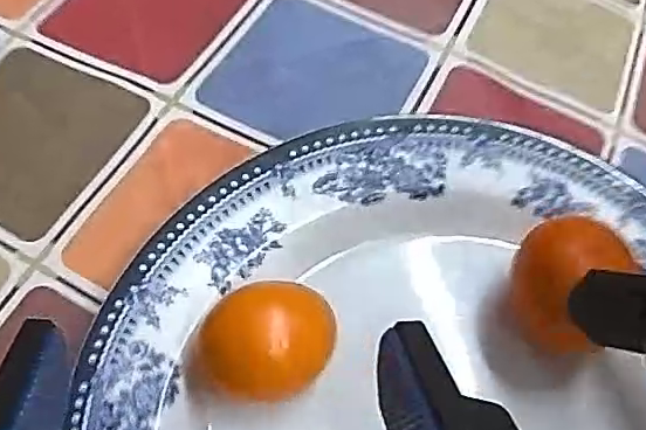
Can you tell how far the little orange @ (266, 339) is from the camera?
177 mm
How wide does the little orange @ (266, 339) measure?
36 mm
